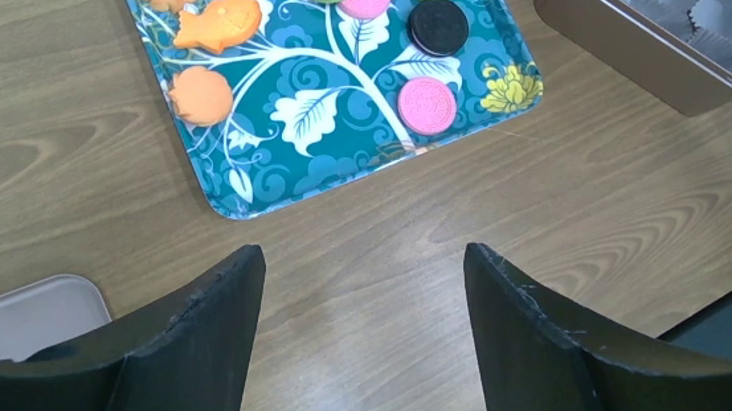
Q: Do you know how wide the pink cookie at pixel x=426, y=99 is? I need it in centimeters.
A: 4 cm
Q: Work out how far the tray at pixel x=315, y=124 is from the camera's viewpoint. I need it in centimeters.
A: 36 cm
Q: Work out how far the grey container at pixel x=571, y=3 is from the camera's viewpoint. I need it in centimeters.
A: 40 cm
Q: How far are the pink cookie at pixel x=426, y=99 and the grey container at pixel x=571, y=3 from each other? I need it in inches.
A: 6 in
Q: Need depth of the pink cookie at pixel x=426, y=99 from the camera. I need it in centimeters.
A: 38 cm
